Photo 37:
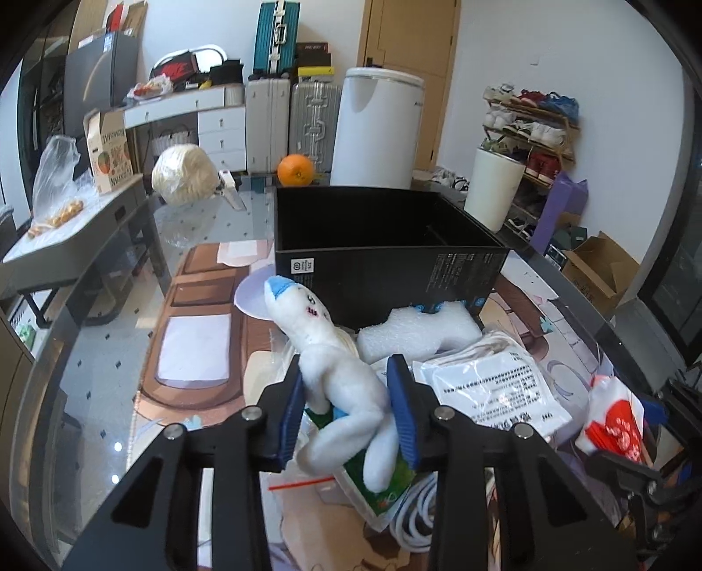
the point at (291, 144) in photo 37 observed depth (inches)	64.6
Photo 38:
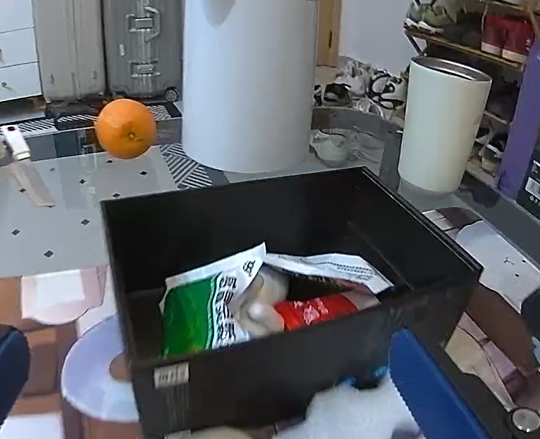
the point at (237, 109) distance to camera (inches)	16.0
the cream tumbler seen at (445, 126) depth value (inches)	14.7
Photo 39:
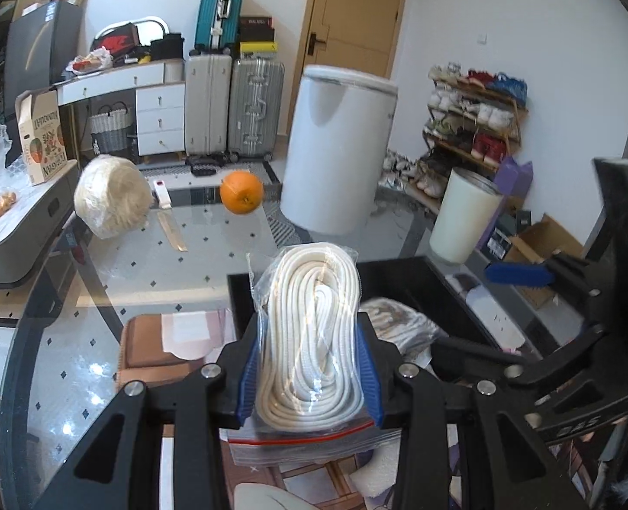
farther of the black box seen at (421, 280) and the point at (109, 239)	point at (109, 239)
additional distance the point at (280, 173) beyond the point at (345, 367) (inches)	61.8
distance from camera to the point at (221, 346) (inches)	8.1
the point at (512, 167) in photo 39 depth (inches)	41.0
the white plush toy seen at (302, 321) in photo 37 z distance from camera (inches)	4.7
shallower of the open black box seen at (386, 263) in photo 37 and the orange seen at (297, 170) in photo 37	open black box
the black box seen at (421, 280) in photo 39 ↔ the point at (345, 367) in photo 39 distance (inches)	6.1
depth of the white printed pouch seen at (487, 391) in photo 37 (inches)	4.9
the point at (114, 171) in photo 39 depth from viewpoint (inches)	10.3
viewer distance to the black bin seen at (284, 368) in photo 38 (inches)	6.8
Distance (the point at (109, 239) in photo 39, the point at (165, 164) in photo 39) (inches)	64.6
